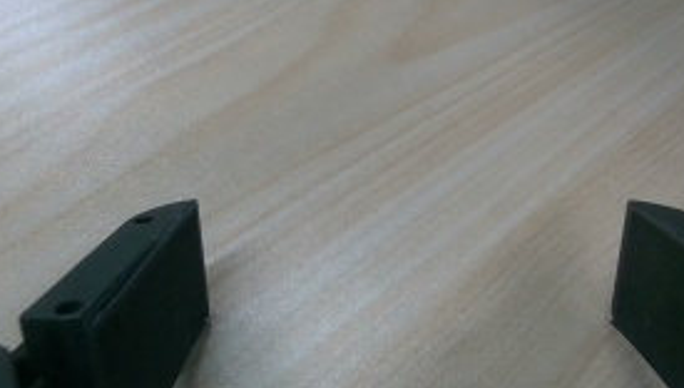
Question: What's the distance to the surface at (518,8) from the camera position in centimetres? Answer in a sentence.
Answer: The camera sees the surface at (518,8) at a depth of 15.3 centimeters.

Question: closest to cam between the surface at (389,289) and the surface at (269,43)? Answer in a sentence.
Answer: Weighing the surface at (389,289) against the surface at (269,43) for camera distance, the nearer is the surface at (389,289).

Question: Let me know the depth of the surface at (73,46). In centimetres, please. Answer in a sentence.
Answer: As far as I can tell, the surface at (73,46) is 13.8 centimeters from the camera.

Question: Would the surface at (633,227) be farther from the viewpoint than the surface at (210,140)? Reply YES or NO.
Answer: NO

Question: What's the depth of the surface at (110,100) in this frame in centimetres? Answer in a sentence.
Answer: The surface at (110,100) appears at a camera distance of 13.0 centimeters.

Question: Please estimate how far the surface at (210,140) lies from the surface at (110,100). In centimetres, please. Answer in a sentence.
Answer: The surface at (210,140) and the surface at (110,100) sit about 2.7 centimeters from each other.

